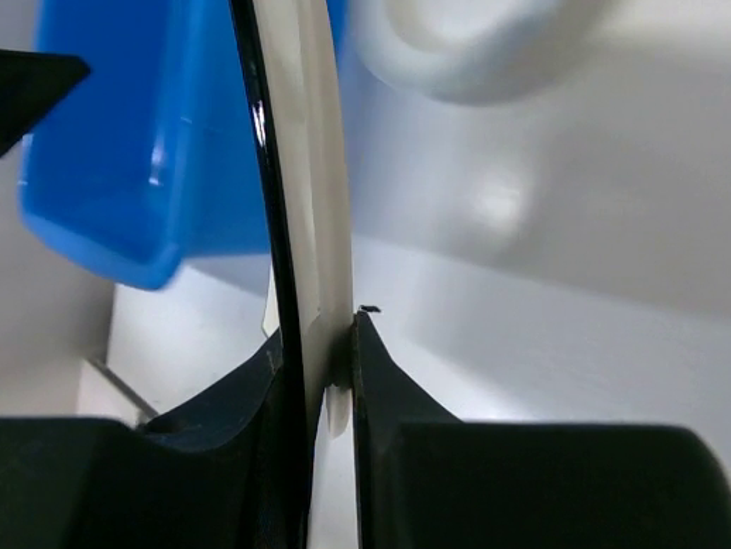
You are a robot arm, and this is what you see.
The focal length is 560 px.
Prompt: For this image, determine the depth of the bin seen at (155, 100).
Response: ~26.2 inches.

Prompt: depth from camera for the dish seen at (481, 0)
Response: ~14.1 inches.

Prompt: Which has the lower depth value, the point at (686, 380) or the point at (268, 479)?
Response: The point at (268, 479).

Prompt: Where along the depth axis is the point at (663, 43), counting from the camera?
Response: ~11.4 inches.

